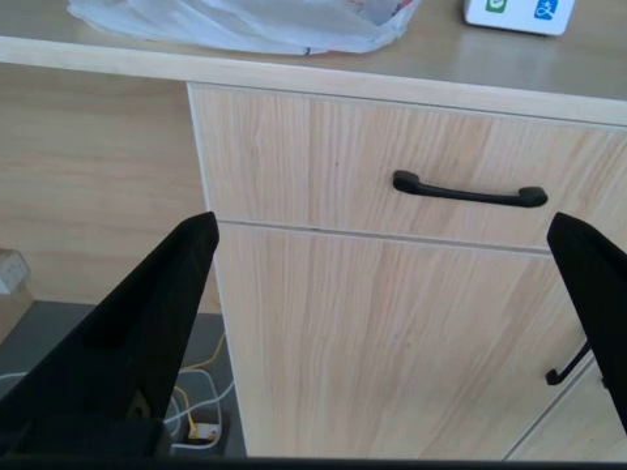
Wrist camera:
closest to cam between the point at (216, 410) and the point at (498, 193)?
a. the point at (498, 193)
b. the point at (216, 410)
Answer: a
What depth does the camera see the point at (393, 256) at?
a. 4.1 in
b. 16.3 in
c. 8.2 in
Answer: b
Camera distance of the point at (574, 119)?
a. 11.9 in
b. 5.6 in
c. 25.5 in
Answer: a
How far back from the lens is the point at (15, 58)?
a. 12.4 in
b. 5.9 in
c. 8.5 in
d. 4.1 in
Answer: a
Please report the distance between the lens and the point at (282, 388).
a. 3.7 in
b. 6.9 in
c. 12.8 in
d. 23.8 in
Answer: d
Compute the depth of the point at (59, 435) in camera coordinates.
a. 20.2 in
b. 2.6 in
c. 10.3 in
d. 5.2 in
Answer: b
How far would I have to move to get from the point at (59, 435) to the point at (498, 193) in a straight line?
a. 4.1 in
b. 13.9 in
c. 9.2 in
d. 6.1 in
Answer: b
